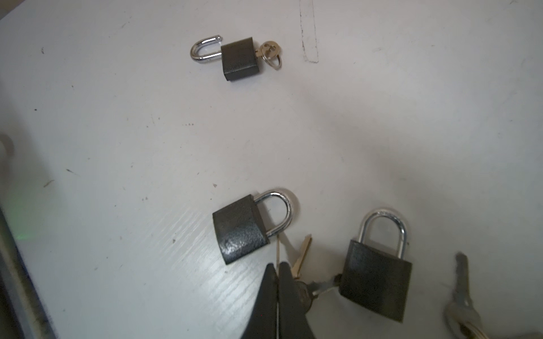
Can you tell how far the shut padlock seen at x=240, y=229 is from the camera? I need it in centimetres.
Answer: 11.7
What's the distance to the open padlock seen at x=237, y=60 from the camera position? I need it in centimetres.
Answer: 15.3
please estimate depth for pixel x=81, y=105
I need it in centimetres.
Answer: 17.6
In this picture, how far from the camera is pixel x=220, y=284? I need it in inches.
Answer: 4.7
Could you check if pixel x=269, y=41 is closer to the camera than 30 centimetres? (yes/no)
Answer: yes
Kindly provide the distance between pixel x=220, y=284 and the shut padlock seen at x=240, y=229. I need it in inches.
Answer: 1.4
